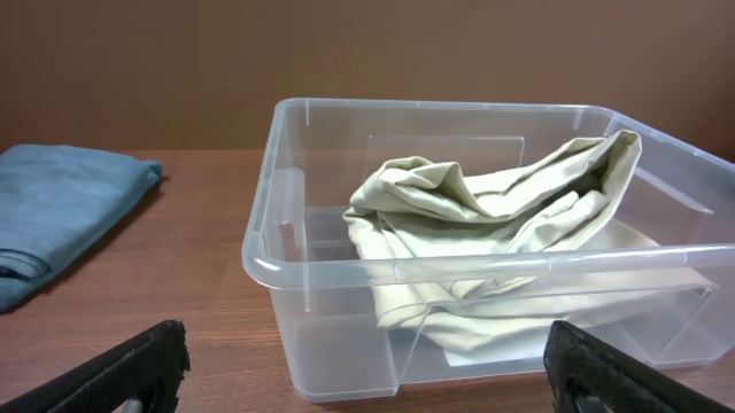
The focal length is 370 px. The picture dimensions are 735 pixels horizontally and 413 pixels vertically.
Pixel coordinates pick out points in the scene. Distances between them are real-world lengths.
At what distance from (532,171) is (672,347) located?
0.603 feet

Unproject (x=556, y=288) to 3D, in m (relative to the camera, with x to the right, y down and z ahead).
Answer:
(0.102, 0.044, 0.203)

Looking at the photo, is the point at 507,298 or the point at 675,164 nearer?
the point at 507,298

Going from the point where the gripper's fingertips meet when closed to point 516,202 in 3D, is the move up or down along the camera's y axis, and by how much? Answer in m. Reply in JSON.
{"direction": "up", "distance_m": 0.039}

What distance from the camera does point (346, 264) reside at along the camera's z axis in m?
0.17

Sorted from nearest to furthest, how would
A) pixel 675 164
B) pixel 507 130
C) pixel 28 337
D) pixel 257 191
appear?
pixel 257 191 → pixel 28 337 → pixel 675 164 → pixel 507 130

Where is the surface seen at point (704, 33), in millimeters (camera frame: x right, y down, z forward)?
(541, -281, 596)

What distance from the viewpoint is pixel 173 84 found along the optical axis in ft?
1.74

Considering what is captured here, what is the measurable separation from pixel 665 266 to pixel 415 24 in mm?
456

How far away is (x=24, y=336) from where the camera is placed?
28.3 cm

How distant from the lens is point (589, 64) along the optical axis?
23.64 inches

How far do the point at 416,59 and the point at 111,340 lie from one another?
0.50 metres

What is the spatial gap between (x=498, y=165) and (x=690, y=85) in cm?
47.6

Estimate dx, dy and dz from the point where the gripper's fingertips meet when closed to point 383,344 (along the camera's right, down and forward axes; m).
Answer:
(0.009, 0.044, 0.117)

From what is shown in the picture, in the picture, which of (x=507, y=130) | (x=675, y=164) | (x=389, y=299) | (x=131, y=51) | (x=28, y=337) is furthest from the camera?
(x=131, y=51)

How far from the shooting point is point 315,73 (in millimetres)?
551

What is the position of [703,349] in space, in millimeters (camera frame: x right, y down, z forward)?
(249, 106, 275)

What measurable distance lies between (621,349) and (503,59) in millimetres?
459

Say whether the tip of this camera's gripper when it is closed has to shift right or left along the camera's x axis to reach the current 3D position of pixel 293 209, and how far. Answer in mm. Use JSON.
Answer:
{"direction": "left", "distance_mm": 54}

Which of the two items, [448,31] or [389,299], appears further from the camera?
[448,31]

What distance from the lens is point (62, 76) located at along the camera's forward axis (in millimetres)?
505

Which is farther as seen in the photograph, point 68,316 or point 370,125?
point 370,125

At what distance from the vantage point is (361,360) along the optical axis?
22.0cm

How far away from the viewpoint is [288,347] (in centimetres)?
20.6

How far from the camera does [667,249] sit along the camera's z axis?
0.20m

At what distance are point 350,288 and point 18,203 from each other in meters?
0.38

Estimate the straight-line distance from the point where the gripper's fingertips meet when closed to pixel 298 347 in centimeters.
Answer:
12.3
